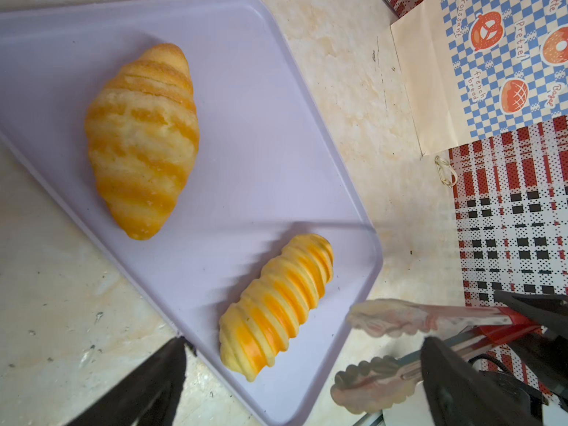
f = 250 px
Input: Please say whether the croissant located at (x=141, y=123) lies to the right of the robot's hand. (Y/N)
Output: N
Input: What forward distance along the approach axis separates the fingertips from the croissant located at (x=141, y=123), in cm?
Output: 10.3 centimetres
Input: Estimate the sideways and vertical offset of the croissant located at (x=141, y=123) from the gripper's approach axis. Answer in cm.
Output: left 10.1 centimetres / up 6.4 centimetres
